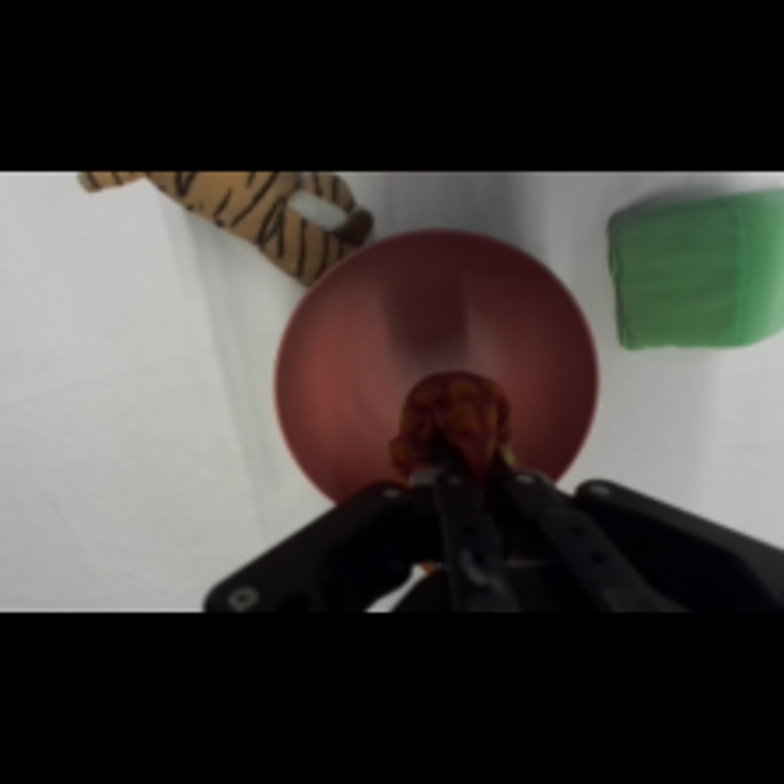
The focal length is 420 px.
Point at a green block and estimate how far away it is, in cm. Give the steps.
Location: (708, 274)
Edges: (695, 204), (700, 344)
Apparent span = sqrt((700 - 695)^2 + (344 - 204)^2) = 140 px
Actual span ≈ 7.3 cm
Distance from the camera = focal length * actual span / apparent span = 420 * 7.3 / 140 = 21.9 cm
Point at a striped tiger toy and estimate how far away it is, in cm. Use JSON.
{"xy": [306, 225], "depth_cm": 21.0}
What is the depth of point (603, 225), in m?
0.25
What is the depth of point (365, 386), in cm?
28.4
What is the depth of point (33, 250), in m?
0.27
